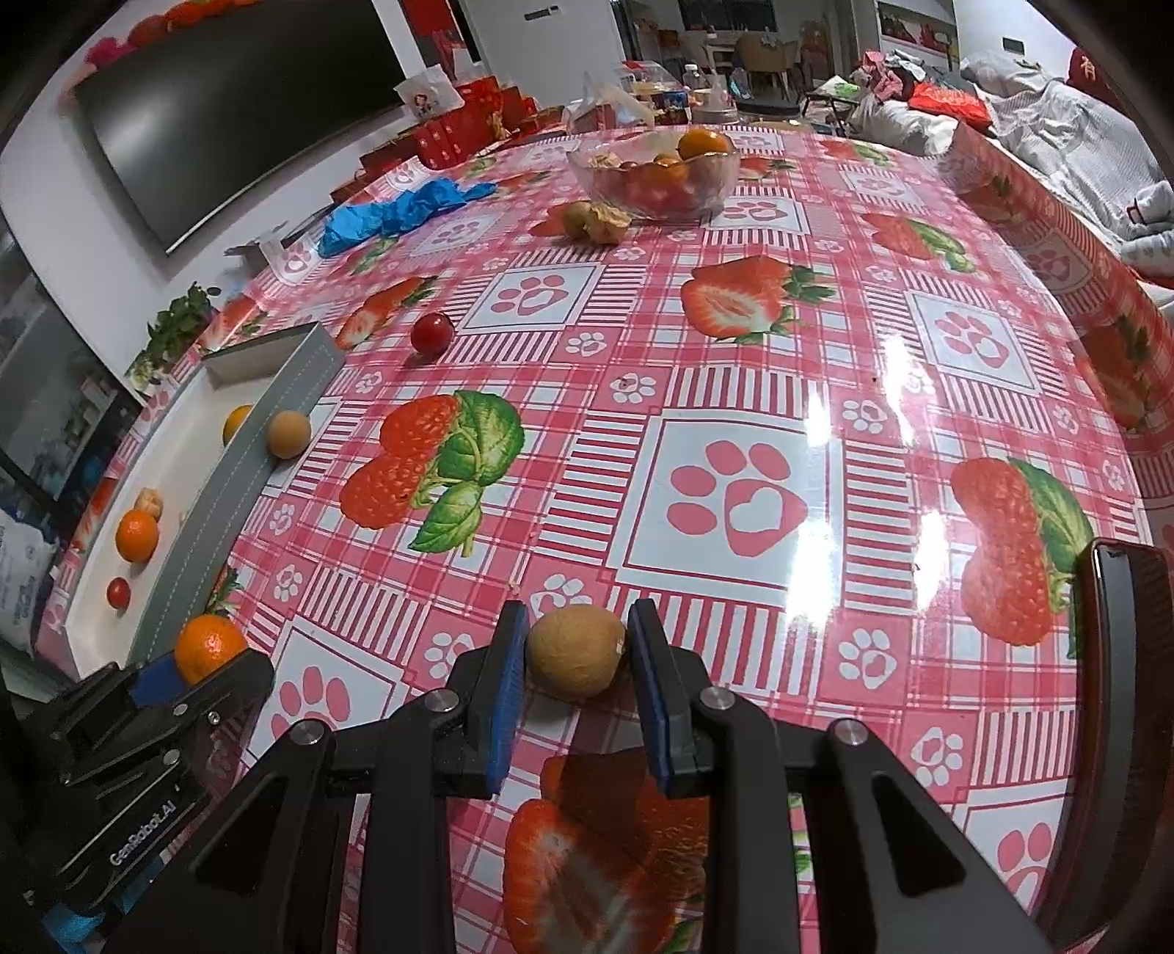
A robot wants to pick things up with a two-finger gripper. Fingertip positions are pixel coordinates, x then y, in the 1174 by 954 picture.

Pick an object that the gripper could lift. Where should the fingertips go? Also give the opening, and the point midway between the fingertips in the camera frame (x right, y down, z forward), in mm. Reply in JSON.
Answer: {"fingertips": [[404, 362], [470, 324]], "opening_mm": 43, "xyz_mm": [-77, -89, 233]}

